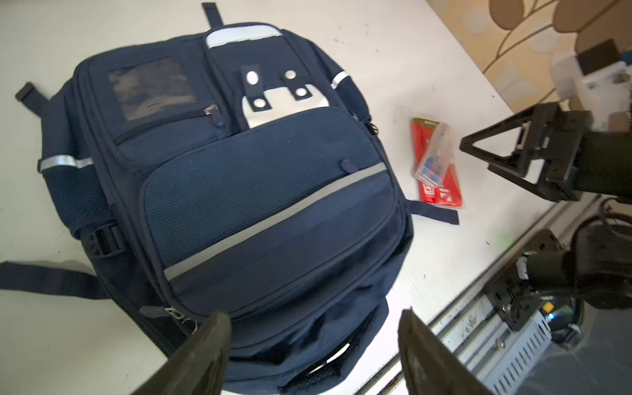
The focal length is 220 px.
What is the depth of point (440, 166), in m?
0.381
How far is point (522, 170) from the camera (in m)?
0.225
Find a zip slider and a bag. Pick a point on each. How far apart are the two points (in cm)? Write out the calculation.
Zip slider: at (211, 110), depth ≈ 25.6 cm
Bag: at (229, 199), depth ≈ 20.9 cm
Difference in the image plane ≈ 10.4 cm
Depth difference = 25.6 − 20.9 = 4.7 cm
Total distance = √(difference in the image plane² + depth difference²) = √(10.4² + 4.7²) = 11.4 cm
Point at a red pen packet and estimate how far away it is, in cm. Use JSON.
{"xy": [444, 195], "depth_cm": 38.4}
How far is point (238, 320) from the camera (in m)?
0.180
